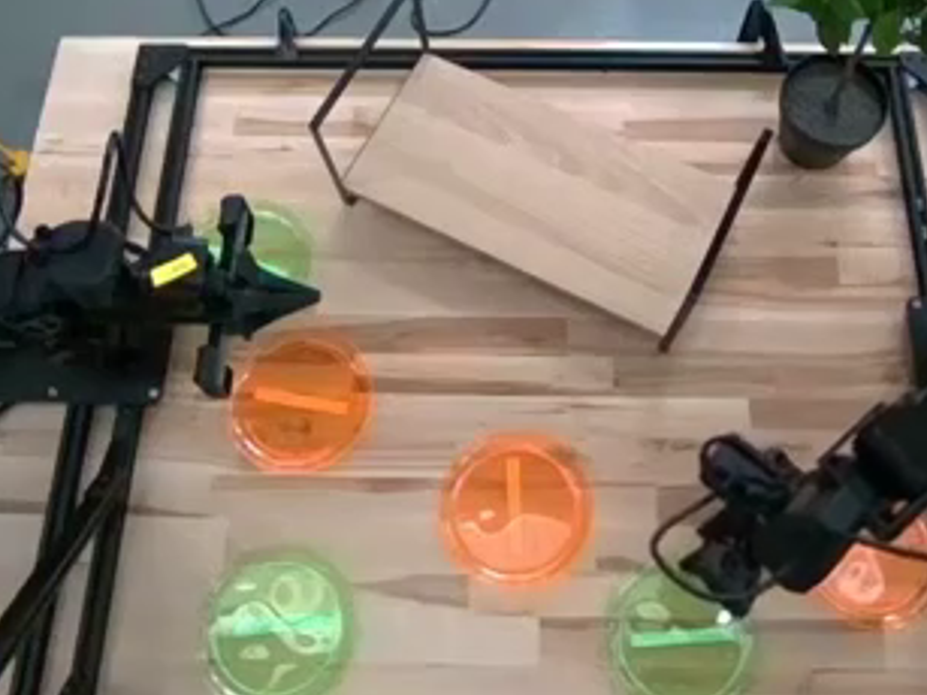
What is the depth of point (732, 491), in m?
0.818
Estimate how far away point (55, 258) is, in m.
0.787
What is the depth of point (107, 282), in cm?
80.6
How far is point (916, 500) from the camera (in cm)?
75.2
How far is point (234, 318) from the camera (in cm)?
84.4
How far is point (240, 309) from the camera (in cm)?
85.1
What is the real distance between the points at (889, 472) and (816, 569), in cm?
9.6
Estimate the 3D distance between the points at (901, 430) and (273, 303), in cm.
53.9
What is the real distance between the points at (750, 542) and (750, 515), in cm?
2.9
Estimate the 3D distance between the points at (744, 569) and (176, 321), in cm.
54.1
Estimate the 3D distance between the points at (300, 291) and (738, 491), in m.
0.423
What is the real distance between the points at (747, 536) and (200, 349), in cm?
50.5
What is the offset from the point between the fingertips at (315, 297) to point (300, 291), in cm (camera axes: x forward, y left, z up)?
-0.6, 1.2, 0.6
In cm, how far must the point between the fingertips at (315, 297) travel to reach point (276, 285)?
3.7
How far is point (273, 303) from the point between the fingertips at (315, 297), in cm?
3.8
